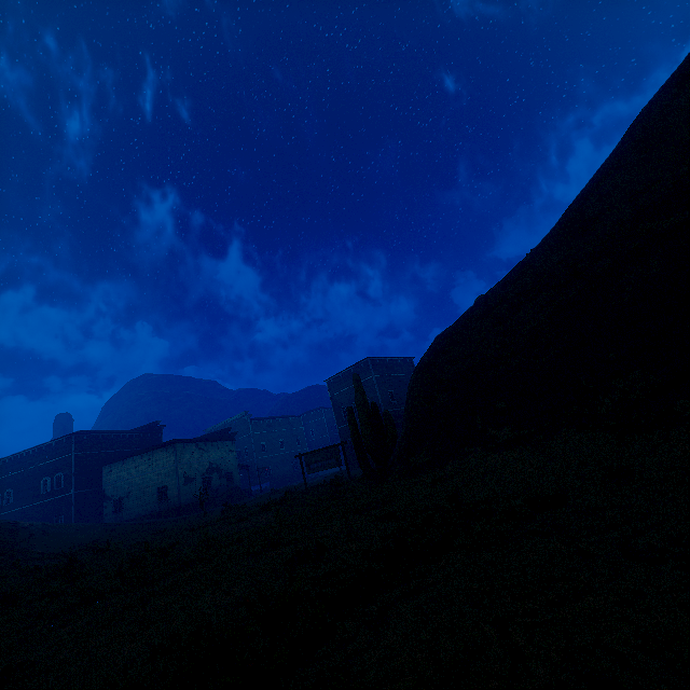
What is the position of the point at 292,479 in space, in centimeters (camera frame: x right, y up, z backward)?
(-905, -2323, -5972)

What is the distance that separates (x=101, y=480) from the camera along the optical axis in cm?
3906

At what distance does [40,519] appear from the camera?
3662 centimetres

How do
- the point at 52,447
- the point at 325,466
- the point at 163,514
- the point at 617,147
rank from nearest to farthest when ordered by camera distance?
the point at 617,147
the point at 325,466
the point at 163,514
the point at 52,447

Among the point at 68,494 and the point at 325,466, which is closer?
the point at 325,466

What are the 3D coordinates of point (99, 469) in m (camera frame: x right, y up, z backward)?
(-27.88, -14.16, -39.22)

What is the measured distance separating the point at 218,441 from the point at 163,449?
6.96m

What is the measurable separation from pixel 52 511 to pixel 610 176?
173 feet

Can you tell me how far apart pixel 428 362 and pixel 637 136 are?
10973mm

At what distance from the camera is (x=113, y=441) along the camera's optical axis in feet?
137

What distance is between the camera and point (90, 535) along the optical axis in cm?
2152

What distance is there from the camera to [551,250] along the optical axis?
44.0 feet

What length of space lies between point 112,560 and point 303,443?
55.1 meters

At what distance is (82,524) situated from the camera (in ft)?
79.9

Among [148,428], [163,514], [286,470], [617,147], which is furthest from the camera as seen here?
[286,470]

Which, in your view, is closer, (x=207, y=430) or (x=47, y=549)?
(x=47, y=549)

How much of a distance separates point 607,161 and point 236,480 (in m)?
44.6

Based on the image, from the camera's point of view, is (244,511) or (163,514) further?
(163,514)

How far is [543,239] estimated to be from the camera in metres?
14.4

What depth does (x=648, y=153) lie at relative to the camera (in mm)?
11672

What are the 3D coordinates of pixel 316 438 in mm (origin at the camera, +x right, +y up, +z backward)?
(-6496, -21203, -78438)

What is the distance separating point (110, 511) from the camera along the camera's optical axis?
36469mm

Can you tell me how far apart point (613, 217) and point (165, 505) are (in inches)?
1604
